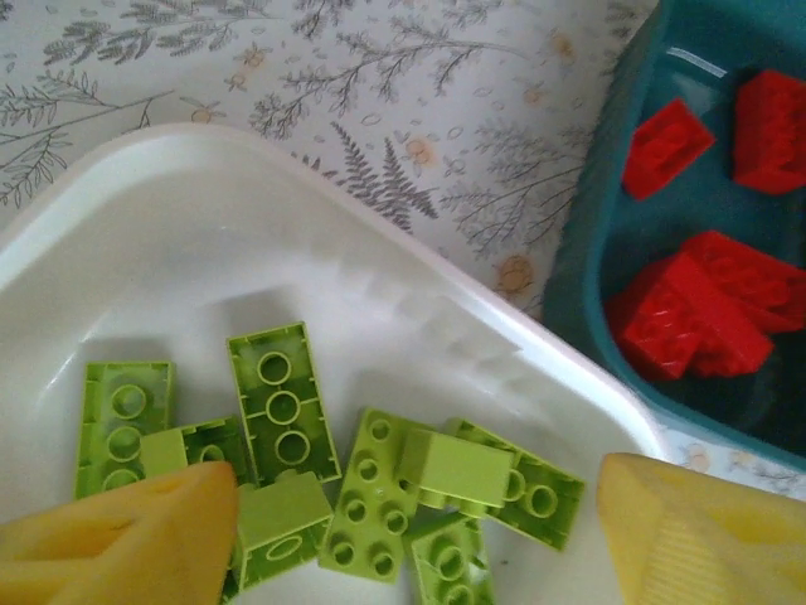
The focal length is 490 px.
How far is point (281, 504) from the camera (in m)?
0.17
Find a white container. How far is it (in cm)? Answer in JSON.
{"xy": [185, 238], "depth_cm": 21.2}
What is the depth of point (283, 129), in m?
0.24
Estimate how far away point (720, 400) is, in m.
0.26
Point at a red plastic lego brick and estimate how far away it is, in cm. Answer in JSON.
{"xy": [771, 103], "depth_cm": 28.3}
